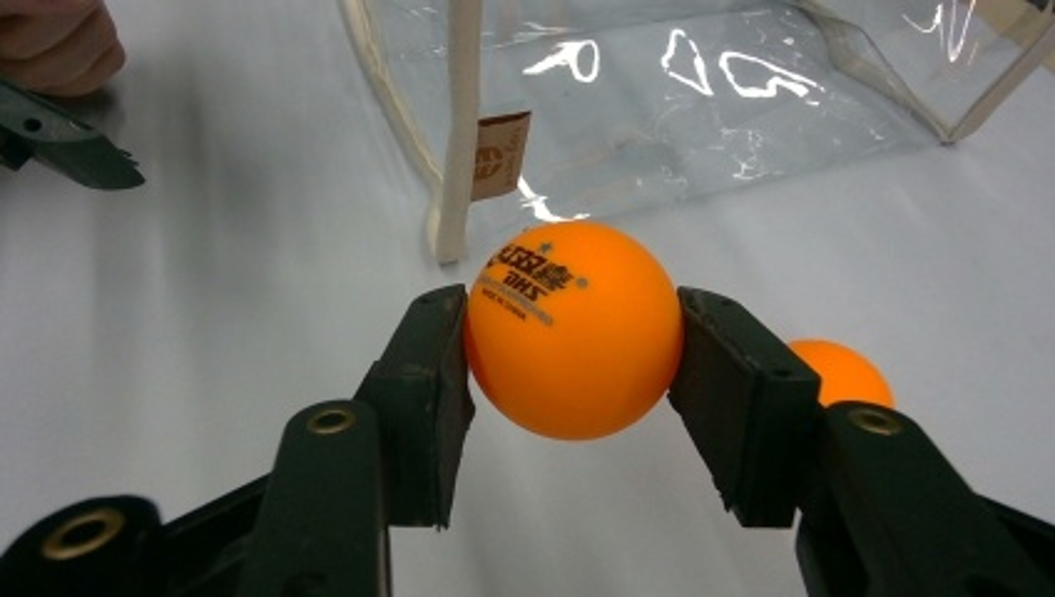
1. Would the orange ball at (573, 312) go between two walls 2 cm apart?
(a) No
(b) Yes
a
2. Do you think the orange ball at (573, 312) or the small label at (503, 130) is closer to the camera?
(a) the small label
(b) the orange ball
b
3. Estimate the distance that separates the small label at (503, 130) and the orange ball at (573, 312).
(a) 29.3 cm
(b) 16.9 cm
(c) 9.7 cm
c
